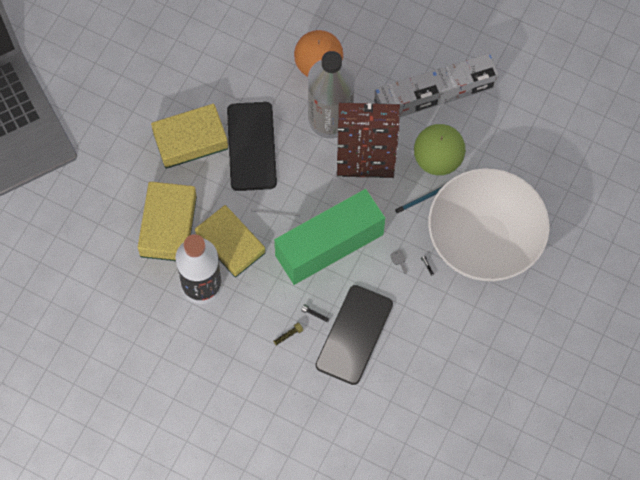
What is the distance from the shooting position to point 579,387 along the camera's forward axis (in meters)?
2.430

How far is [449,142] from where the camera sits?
2494 millimetres

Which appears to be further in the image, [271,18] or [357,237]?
[271,18]

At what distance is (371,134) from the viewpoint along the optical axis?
2405 mm

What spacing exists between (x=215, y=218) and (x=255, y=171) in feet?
0.341

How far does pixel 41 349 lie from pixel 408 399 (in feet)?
1.787

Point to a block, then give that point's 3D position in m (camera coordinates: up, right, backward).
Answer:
(329,236), at (0.005, 0.014, -2.441)

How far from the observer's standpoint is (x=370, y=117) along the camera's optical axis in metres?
2.393

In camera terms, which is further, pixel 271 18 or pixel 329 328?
pixel 271 18

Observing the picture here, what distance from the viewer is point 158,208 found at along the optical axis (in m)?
2.490

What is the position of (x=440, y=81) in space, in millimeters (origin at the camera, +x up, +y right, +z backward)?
(244, 186, -2559)

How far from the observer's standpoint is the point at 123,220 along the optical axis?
2.523m

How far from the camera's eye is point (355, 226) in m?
2.447

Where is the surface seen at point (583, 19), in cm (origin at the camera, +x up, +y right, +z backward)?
(35.2, 42.1, -265.3)

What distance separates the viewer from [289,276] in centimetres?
248.1

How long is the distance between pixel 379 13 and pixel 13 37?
57.8cm

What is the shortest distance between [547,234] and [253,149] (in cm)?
47.0
